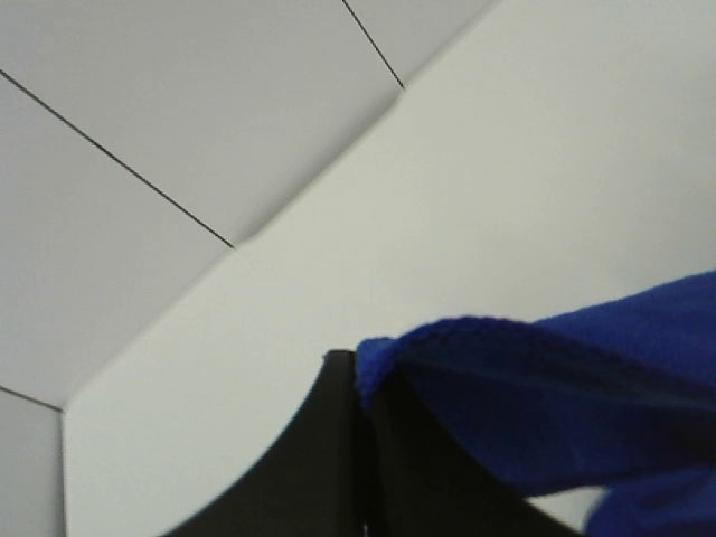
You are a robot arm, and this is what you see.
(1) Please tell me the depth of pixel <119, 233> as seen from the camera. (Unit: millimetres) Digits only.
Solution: 785
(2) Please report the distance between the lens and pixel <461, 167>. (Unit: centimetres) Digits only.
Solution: 71.2
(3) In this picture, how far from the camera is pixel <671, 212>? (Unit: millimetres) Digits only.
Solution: 523
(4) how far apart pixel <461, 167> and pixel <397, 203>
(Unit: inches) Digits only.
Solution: 3.8
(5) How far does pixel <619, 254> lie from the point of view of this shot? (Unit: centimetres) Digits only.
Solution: 52.8
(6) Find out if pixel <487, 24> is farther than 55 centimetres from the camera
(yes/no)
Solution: yes
